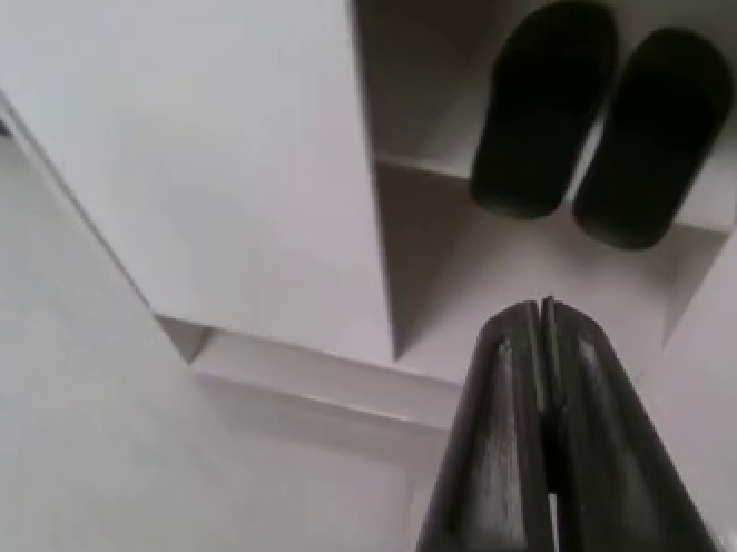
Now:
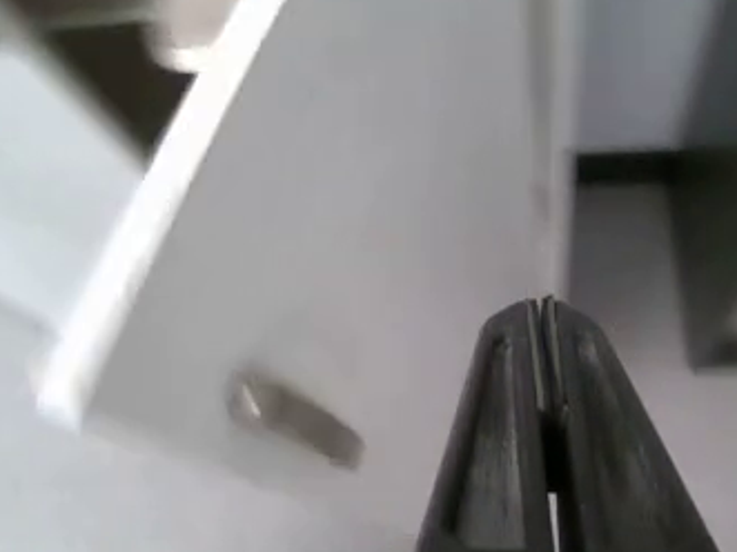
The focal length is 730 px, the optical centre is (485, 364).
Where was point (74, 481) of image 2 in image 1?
[81, 442]
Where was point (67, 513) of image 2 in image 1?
[63, 474]
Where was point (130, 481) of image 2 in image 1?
[143, 457]
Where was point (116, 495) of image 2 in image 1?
[124, 468]
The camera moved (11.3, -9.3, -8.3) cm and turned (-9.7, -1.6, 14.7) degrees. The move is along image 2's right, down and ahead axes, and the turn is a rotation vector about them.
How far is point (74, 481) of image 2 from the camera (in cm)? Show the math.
Match in image 1: (81, 442)
Lens distortion: small
With the camera's turn undone = (81, 442) rotated by (9.7, 1.6, -14.7) degrees = (129, 414)
Shift in y = 414 − 481 = -67 px
Pixels from centre = 414 − 364 = 50 px
Depth = (focal length × move down − pixels from centre × move ahead) / shift = (730 × (-9.3) − 50 × (-8.3)) / (-67) = (-6789 − (-415)) / (-67) = -6374 / (-67) = 95.1 cm
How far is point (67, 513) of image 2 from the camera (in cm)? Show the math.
Match in image 1: (63, 474)
Lens distortion: small
With the camera's turn undone = (63, 474) rotated by (9.7, 1.6, -14.7) degrees = (123, 447)
Shift in y = 447 − 513 = -66 px
Pixels from centre = 447 − 364 = 83 px
Depth = (focal length × move down − pixels from centre × move ahead) / shift = (730 × (-9.3) − 83 × (-8.3)) / (-66) = (-6789 − (-688.9)) / (-66) = -6100.1 / (-66) = 92.4 cm
